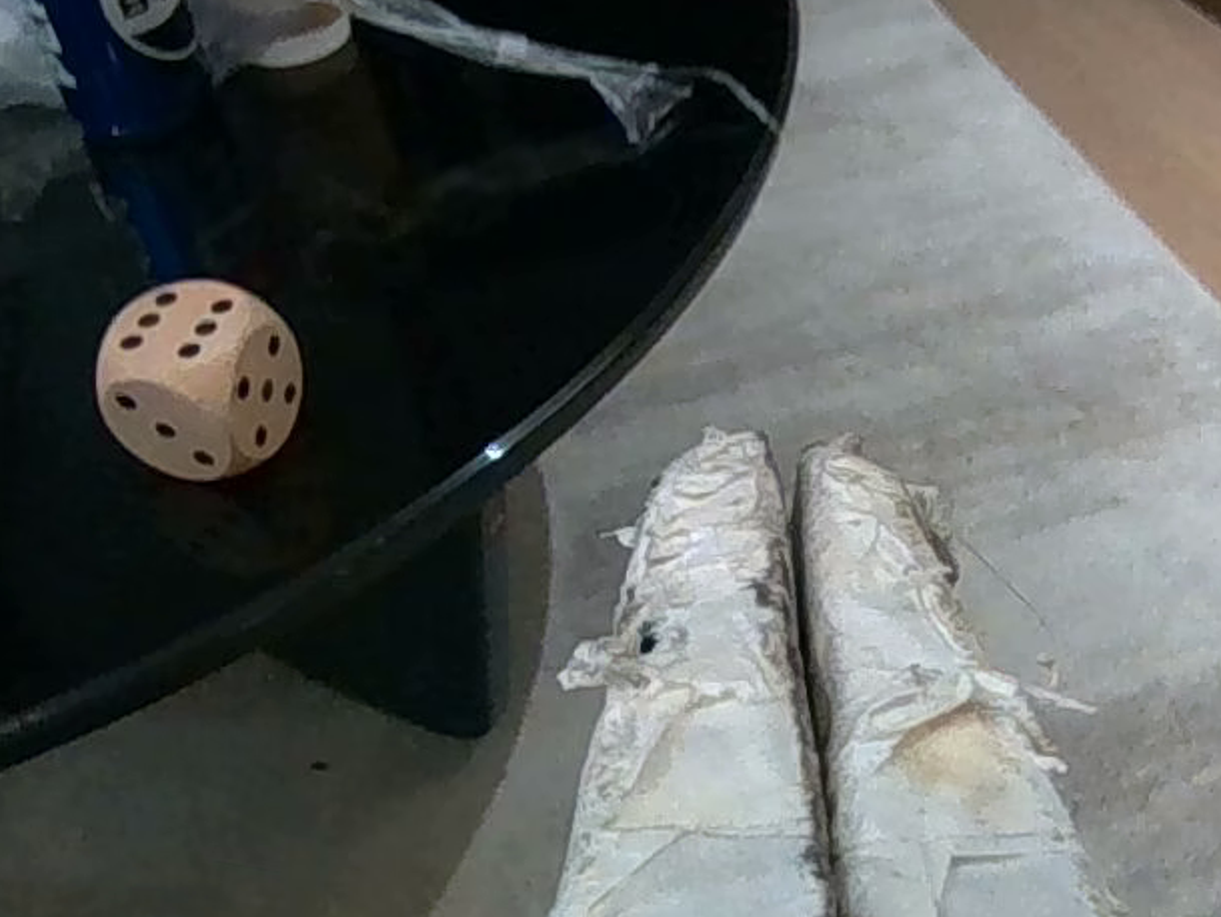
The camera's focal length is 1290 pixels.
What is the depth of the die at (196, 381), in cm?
40.1
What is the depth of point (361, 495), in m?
0.427
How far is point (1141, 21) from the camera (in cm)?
144.5
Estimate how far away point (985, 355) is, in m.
1.091
